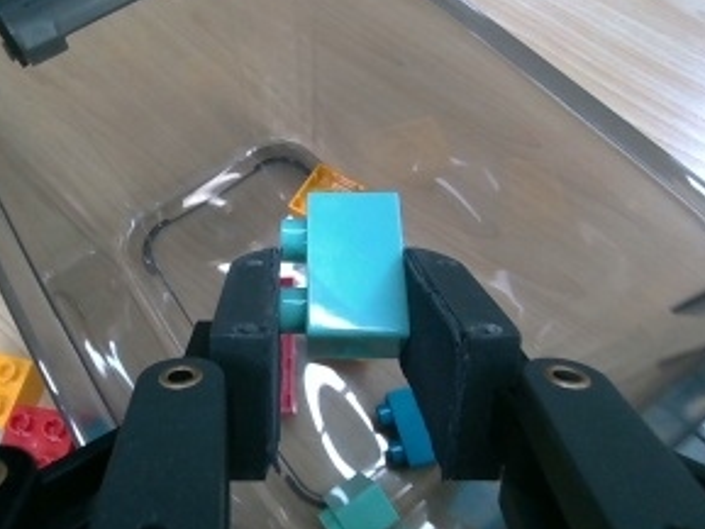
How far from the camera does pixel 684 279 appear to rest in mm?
152

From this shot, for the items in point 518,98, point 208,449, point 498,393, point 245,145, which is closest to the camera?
point 208,449

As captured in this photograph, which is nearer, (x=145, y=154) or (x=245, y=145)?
(x=145, y=154)

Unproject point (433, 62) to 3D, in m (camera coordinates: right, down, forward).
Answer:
(0.029, -0.075, 0.199)

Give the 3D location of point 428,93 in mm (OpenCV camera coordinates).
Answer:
(29, -68, 214)

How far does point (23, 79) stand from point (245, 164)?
12.9 cm

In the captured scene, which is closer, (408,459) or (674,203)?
(674,203)

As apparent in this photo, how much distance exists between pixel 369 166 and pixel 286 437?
15.2cm

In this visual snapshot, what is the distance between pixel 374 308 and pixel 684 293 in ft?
0.336

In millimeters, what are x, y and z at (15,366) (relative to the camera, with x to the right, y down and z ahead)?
(-153, 47, 225)

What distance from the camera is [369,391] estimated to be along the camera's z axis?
0.248 meters

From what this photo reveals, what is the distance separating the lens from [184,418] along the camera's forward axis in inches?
2.37

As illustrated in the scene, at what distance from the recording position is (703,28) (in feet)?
1.185

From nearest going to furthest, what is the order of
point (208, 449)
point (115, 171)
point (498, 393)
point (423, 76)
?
1. point (208, 449)
2. point (498, 393)
3. point (423, 76)
4. point (115, 171)

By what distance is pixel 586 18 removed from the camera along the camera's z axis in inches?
14.31

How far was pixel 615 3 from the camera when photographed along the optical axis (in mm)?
370

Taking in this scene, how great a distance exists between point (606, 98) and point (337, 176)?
17.2 centimetres

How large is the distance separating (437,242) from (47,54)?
19.7 cm

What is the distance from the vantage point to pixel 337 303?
0.306 ft

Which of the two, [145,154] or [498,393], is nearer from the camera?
[498,393]

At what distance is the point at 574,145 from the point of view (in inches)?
6.55

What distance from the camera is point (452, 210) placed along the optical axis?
29.0 cm

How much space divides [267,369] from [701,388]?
10.4 centimetres
